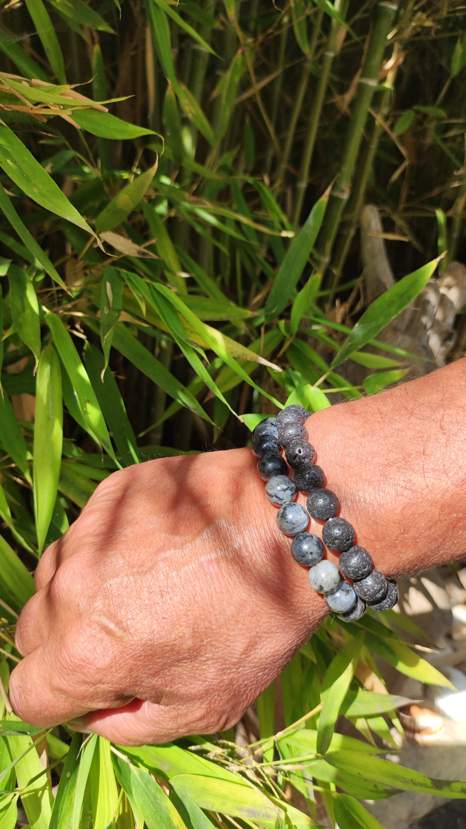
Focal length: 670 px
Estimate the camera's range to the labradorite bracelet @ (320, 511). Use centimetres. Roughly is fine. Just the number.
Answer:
22
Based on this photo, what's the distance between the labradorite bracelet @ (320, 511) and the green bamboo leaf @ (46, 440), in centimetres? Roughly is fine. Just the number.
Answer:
12
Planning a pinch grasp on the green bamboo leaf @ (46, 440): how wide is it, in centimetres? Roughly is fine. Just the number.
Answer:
1
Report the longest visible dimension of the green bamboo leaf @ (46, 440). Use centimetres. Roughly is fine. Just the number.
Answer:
9
